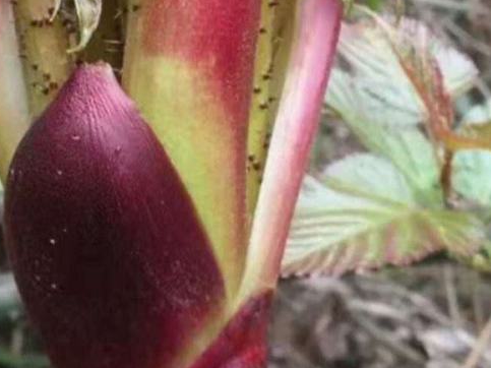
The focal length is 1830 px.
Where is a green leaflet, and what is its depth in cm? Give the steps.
Location: (370, 222)
Edge pixels: (295, 222), (480, 224)
Size in pixels = sqrt((480 - 295)**2 + (224 - 222)**2) = 185 px
True size ~ 3.7 cm
Depth = focal length * true size / size in pixels = 1830 * 3.7 / 185 = 36.6 cm
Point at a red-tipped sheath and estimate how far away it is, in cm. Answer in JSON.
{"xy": [200, 18], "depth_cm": 24.1}
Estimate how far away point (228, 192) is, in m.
0.243
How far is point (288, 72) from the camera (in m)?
0.263
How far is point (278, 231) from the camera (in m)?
0.253
